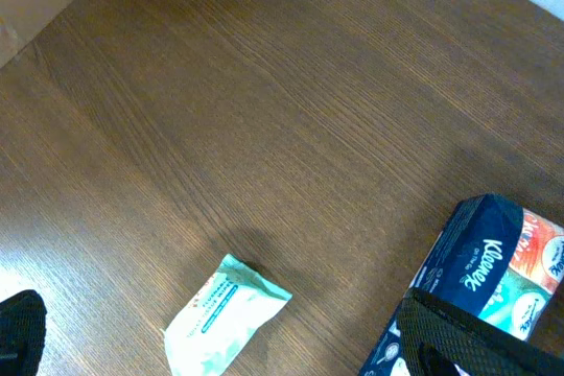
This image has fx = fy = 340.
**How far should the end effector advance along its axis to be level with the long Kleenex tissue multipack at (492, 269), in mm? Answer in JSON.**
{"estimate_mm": 134}

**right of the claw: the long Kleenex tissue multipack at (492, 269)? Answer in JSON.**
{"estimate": true}

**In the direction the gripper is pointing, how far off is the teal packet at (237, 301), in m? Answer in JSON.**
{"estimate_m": 0.146}

